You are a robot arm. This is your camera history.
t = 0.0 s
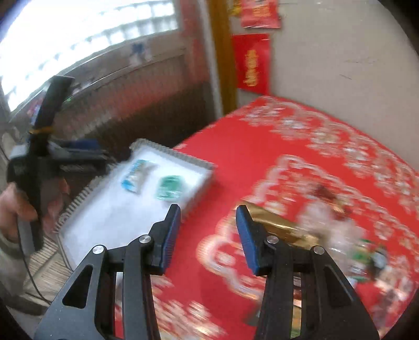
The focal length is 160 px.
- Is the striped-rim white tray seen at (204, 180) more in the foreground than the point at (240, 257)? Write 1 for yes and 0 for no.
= 0
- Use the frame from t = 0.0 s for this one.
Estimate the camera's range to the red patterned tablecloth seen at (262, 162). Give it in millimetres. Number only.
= 317
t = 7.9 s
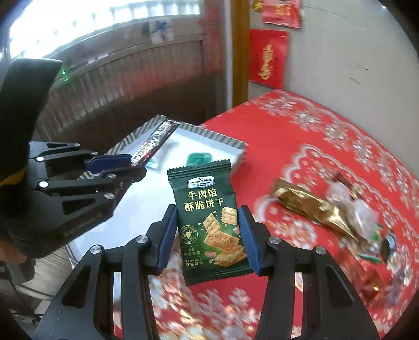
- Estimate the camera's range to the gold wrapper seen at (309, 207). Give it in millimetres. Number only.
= 191
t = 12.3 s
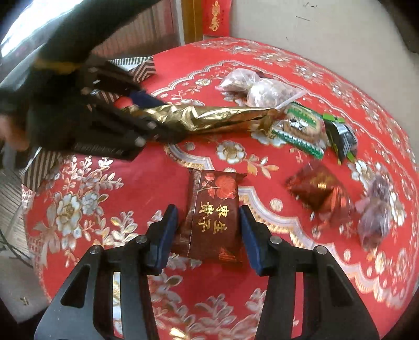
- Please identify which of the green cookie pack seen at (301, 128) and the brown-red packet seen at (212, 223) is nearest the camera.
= brown-red packet
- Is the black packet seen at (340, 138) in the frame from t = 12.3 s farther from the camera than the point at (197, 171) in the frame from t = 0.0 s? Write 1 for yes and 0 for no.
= 0
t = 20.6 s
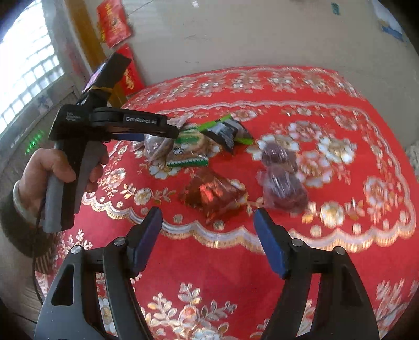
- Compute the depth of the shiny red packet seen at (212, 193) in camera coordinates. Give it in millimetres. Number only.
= 148
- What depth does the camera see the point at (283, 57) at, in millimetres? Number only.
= 420
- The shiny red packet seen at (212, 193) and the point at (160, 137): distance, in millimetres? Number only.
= 134
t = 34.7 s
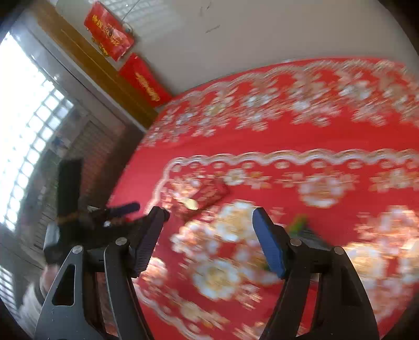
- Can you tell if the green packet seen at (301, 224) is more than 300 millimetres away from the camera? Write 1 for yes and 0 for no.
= 0
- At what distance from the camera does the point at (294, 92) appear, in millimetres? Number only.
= 246
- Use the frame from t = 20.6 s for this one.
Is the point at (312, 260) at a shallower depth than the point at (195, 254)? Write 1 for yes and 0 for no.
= 1
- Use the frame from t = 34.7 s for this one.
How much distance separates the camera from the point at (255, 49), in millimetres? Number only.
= 327
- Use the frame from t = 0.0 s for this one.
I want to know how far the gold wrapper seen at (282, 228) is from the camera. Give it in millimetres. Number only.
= 185
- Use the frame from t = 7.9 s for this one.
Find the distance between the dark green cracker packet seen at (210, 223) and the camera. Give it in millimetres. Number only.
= 113
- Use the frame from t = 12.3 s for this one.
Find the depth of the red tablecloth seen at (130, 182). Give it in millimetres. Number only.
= 145
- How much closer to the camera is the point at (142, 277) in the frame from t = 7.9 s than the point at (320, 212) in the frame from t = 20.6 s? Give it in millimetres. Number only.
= 81
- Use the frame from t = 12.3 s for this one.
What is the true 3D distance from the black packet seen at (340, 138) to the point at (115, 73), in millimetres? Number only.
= 245
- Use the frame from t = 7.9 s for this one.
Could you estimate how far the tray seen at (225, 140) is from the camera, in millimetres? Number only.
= 284
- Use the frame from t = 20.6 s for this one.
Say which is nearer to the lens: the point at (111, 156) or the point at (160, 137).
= point at (160, 137)
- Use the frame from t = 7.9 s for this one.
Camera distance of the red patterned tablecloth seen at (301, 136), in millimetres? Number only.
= 334
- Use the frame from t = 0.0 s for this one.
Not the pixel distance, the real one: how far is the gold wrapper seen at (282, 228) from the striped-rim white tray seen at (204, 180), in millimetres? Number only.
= 142
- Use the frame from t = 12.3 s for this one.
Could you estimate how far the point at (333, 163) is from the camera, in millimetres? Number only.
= 151
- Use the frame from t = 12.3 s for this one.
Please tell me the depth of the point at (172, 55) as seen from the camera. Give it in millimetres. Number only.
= 346
